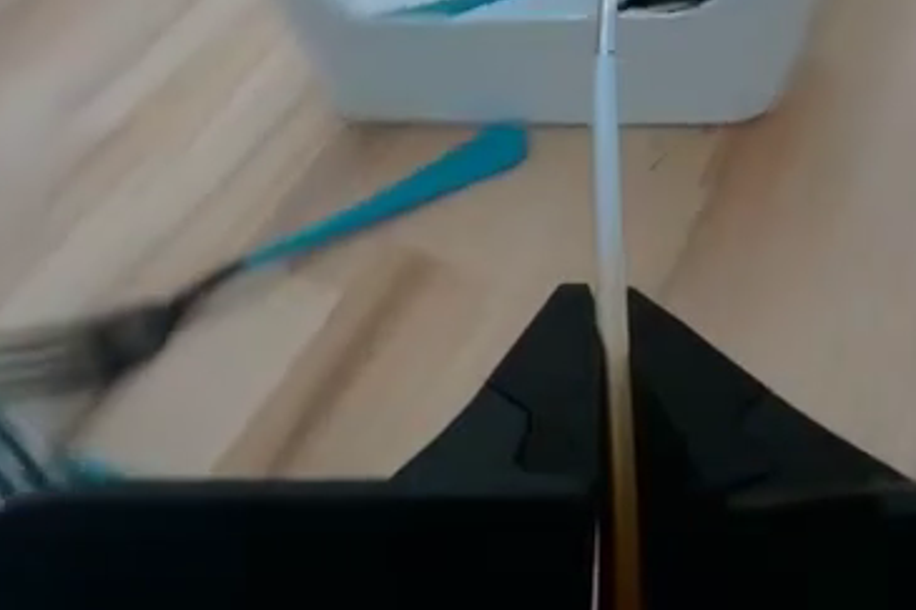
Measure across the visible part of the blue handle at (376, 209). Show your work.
Physical size ≈ 10.2 cm
Edges: (269, 263), (525, 135)
Size in pixels = √((525 − 269)² + (263 − 135)²) = 286 px
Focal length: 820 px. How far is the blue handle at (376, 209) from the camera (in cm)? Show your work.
Depth = focal length × physical size ÷ size in pixels = 820 × 10.2 ÷ 286 = 29.2 cm
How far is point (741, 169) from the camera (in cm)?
28.8
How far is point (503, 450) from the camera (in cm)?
6.3
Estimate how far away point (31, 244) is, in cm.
29.6
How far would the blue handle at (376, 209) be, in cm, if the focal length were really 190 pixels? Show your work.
Depth = focal length × physical size ÷ size in pixels = 190 × 10.2 ÷ 286 = 6.8 cm
